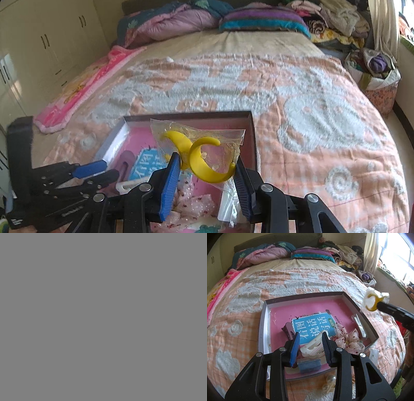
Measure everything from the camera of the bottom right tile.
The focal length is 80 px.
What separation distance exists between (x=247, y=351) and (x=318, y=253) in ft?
3.856

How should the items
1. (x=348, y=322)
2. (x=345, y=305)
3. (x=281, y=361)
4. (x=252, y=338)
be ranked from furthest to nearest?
1. (x=345, y=305)
2. (x=348, y=322)
3. (x=252, y=338)
4. (x=281, y=361)

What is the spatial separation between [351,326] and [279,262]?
3.140ft

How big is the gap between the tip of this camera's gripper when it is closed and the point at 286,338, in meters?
0.086

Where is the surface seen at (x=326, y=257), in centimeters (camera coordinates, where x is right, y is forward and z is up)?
(22.8, 87.3, 79.0)

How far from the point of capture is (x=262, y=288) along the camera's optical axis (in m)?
0.324

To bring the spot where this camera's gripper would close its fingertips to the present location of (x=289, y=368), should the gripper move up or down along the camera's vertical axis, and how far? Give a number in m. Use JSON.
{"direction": "down", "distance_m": 0.080}

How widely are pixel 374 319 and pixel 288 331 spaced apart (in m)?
0.336

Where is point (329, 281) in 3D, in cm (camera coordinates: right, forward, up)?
(11.1, 42.8, 19.8)

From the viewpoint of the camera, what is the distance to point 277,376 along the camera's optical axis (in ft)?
0.137

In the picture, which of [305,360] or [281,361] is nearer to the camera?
[281,361]

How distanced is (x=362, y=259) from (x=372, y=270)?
337 mm

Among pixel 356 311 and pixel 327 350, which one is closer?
pixel 327 350

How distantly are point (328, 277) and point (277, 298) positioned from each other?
1.276 ft

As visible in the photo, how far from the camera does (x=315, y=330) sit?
0.682ft

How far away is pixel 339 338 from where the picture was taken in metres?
0.170

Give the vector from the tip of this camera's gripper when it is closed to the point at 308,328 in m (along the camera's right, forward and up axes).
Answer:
(-0.004, 0.080, -0.001)

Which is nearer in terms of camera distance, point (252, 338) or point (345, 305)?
point (252, 338)

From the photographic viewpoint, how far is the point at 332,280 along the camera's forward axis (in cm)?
44.8

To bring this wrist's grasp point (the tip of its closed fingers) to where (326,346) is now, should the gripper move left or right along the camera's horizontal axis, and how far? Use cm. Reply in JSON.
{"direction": "right", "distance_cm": 2.0}

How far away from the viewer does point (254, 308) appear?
240 millimetres

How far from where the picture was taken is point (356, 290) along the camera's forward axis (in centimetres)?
41.2

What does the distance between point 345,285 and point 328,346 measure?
0.452m

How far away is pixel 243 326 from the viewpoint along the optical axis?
0.185 meters

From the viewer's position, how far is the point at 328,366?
5.86 inches

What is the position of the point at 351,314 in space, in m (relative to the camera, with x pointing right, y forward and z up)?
(0.151, 0.263, 0.003)

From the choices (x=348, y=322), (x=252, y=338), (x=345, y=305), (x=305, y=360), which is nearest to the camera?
(x=305, y=360)
